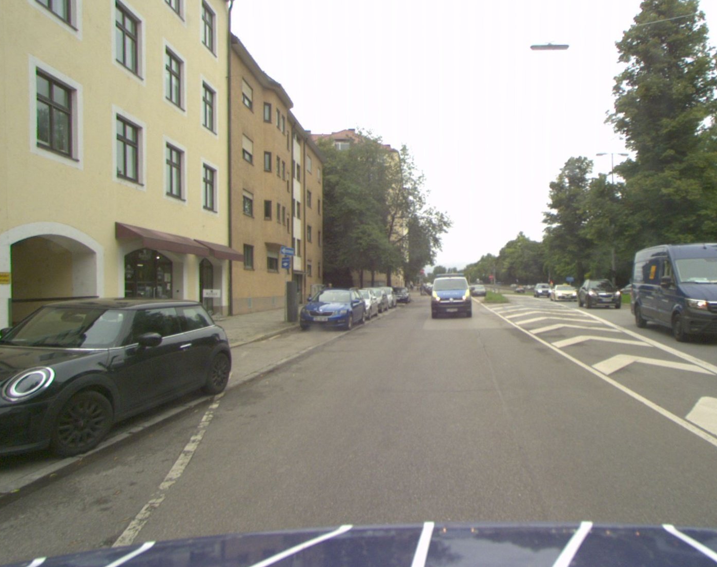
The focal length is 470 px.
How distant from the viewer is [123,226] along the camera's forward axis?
1514 cm

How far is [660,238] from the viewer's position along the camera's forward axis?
27.7 metres

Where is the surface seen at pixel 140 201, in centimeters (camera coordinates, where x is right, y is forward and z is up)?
(-662, 1600, 255)

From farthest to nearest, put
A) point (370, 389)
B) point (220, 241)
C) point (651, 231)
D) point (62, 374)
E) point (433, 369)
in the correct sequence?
point (651, 231)
point (220, 241)
point (433, 369)
point (370, 389)
point (62, 374)

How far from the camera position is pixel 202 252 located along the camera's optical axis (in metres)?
18.2

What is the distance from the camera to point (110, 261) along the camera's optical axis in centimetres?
1452

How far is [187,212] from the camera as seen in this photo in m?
18.9

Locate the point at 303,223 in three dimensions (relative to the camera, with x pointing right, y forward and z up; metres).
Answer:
(-3.76, 36.19, 4.45)

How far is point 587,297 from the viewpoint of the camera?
79.6 ft

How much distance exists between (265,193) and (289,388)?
68.5 feet

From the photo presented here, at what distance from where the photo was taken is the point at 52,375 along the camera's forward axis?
5.02 metres

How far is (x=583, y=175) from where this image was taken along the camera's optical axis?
166ft

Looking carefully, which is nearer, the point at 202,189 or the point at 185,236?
the point at 185,236

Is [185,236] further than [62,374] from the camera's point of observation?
Yes

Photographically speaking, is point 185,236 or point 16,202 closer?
point 16,202

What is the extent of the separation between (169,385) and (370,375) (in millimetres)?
3732

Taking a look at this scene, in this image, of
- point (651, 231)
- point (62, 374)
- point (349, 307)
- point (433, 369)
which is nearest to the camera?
point (62, 374)

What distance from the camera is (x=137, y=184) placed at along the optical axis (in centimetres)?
1605

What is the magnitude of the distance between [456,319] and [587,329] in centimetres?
705

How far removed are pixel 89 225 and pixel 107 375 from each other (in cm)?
986

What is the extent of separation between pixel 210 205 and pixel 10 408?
1782 cm

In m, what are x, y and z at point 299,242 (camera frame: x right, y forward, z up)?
(-4.01, 36.09, 3.05)

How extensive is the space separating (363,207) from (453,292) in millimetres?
19964
